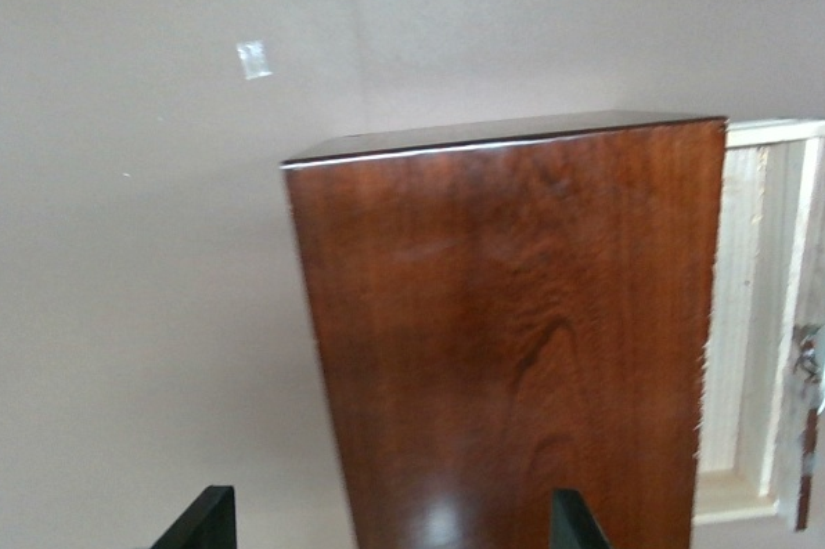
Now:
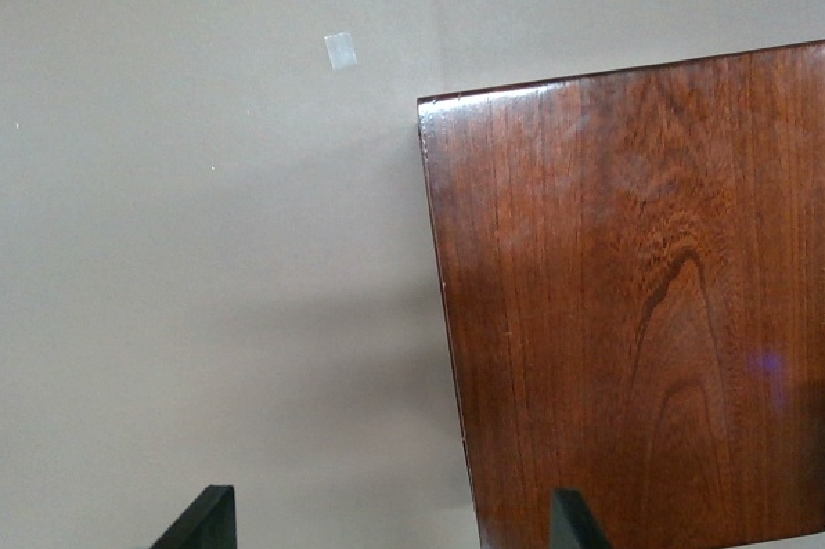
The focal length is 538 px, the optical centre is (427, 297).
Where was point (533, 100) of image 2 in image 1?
[400, 167]
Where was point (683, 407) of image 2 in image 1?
[553, 460]
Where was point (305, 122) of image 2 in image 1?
[219, 132]
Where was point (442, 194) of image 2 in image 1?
[309, 257]
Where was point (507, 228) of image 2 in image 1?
[376, 292]
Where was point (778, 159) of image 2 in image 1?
[653, 235]
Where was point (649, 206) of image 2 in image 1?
[521, 275]
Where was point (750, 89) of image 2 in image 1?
[627, 164]
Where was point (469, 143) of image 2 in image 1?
[337, 208]
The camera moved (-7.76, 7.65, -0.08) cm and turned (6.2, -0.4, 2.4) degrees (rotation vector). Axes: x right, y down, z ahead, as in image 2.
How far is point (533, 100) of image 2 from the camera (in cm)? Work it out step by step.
Same point in image 1: (400, 167)
Lens distortion: small
Corrected for the turn = (400, 167) rotated by (-6.2, 0.4, -2.4) degrees = (400, 228)
Parallax in x = 400 - 533 = -133 px
Pixels from centre = 400 - 427 = -27 px
Depth = (focal length * move right - pixels from centre * move ahead) / parallax = (538 * (-7.76) - (-27) * (-0.08)) / (-133) = (-4174.88 - 2.16) / (-133) = -4177.04 / (-133) = 31.4 cm
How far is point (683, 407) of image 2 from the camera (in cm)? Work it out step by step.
Same point in image 1: (553, 460)
Lens distortion: small
Corrected for the turn = (553, 460) rotated by (-6.2, 0.4, -2.4) degrees = (570, 520)
Parallax in x = 570 - 683 = -113 px
Pixels from centre = 570 - 427 = 143 px
Depth = (focal length * move right - pixels from centre * move ahead) / parallax = (538 * (-7.76) - 143 * (-0.08)) / (-113) = (-4174.88 - (-11.44)) / (-113) = -4163.44 / (-113) = 36.8 cm
